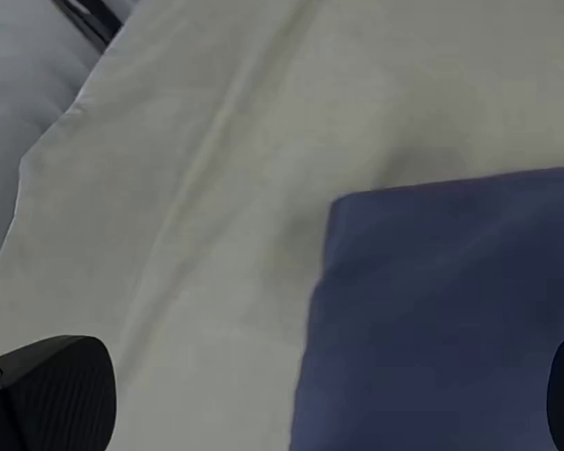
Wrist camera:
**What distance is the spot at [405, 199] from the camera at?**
20 centimeters

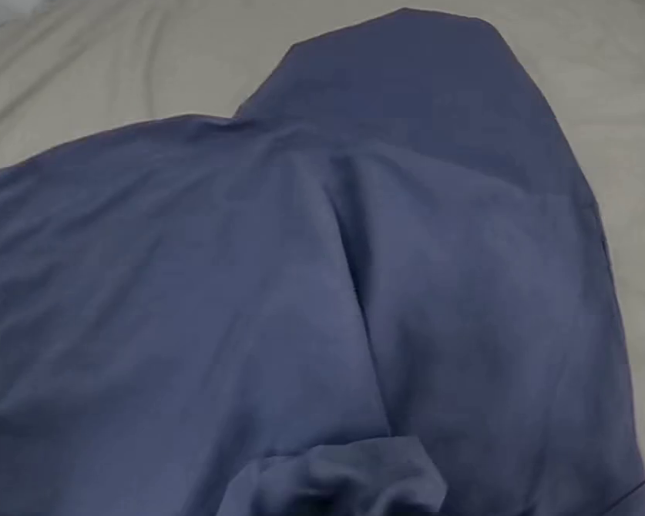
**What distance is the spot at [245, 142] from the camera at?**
24 centimeters

